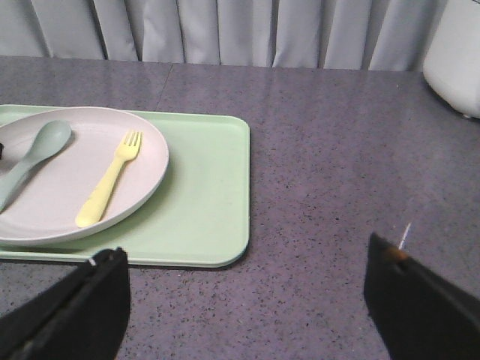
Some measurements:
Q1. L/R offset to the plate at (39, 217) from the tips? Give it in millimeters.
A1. 204 mm left, approximately.

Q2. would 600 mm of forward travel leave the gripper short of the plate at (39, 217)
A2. no

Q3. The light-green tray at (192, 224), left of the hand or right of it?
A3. Left, as far as I can tell.

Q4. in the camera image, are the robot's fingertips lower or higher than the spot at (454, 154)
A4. The robot's fingertips are lower in the camera image.

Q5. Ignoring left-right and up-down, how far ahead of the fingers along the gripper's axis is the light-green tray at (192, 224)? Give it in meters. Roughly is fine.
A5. That'd be 0.24 m.

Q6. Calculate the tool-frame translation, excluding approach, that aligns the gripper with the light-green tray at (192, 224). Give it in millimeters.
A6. Go 51 mm left and 112 mm down.

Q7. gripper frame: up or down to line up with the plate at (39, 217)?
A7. Move the gripper down.

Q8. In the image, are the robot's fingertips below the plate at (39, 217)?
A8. Yes.

